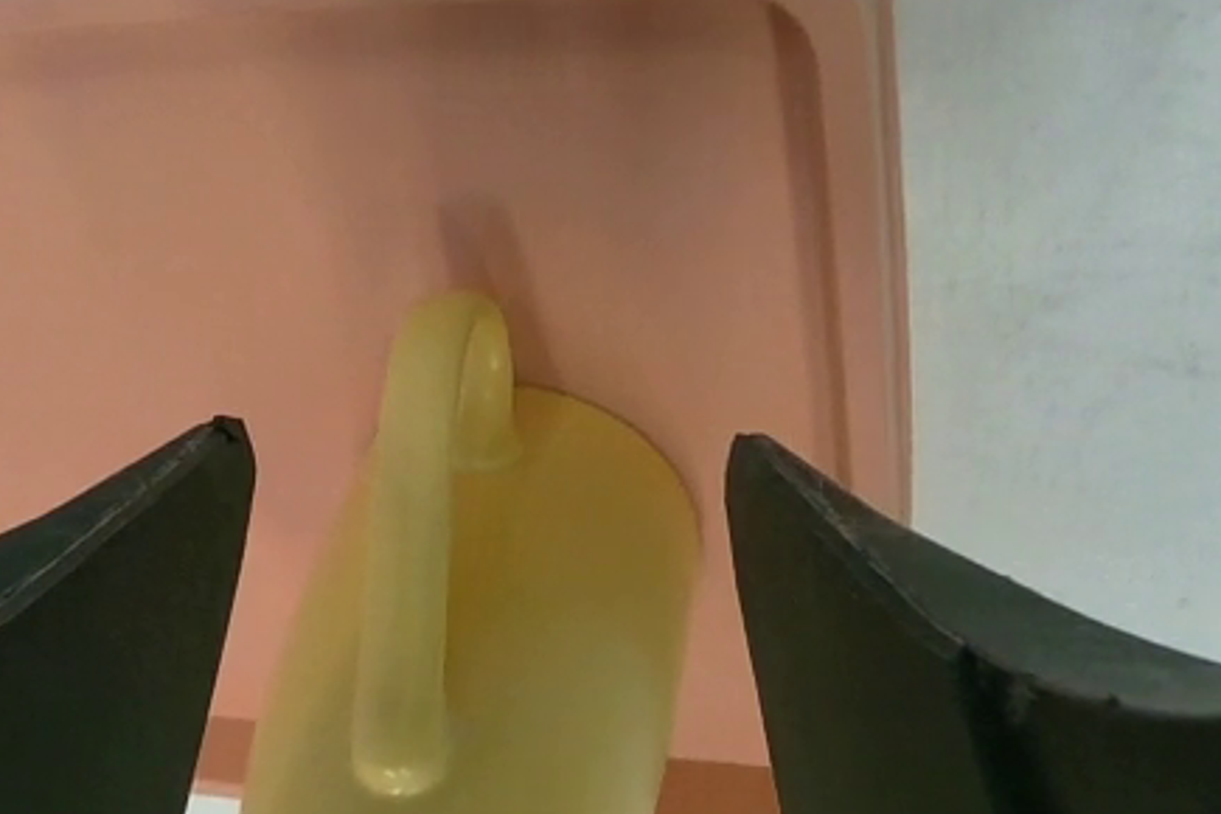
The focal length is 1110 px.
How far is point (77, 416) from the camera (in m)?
0.28
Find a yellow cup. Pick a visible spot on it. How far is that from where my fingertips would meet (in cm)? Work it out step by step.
Where the fingertips would meet: pixel (481, 457), depth: about 14.9 cm
Yellow cup: pixel (458, 750), depth: about 17.2 cm
Forward = object depth - fingertip depth = 17.2 - 14.9 = 2.3 cm
Right of the fingertips: about -0.4 cm
Down from the fingertips: about 4.9 cm
Total distance = sqrt(forward^2 + right^2 + down^2) = sqrt(2.3^2 + (-0.4)^2 + 4.9^2) = 5.4 cm
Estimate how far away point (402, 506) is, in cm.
17.7
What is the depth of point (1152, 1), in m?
0.18
